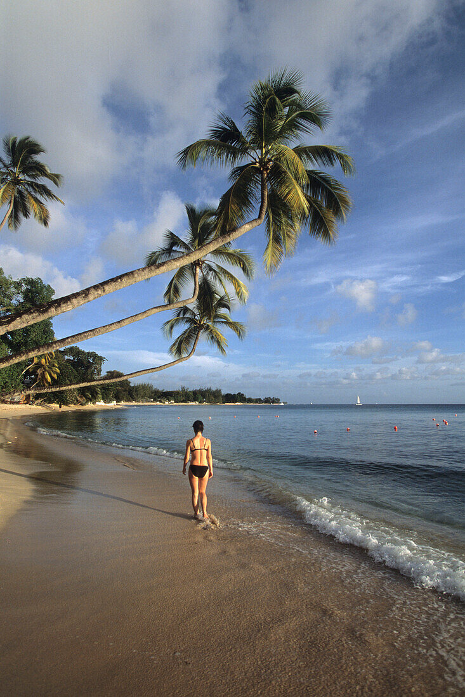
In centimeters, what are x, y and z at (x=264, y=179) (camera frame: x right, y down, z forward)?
(77, -414, 855)

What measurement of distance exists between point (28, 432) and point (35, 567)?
22370mm

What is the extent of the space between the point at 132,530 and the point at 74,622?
248 centimetres

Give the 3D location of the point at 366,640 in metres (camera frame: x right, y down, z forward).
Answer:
(1.11, 2.44, 2.92)

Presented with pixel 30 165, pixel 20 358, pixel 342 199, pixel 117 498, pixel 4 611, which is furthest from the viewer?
pixel 30 165

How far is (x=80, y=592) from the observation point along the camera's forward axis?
11.1 feet

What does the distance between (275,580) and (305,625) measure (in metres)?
0.86

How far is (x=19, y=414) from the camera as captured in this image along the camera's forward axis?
1842 inches

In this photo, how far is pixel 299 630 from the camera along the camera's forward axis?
3.00m

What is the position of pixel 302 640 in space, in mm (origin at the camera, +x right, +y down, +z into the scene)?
(569, 2383, 2861)

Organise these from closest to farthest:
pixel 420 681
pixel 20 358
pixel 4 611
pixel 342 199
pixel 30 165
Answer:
pixel 420 681 < pixel 4 611 < pixel 20 358 < pixel 342 199 < pixel 30 165

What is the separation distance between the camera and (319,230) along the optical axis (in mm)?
10133

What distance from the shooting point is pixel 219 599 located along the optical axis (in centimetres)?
344

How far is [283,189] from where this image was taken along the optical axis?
809cm

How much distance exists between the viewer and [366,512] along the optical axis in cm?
759

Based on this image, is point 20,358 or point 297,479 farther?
point 297,479

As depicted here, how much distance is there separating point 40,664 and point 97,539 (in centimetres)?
254

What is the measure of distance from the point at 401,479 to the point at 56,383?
45781 mm

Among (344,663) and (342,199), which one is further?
(342,199)

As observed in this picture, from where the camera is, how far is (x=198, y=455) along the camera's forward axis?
5703 millimetres

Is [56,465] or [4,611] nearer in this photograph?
[4,611]

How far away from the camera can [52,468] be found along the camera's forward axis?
1056cm

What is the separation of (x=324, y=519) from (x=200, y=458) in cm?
266
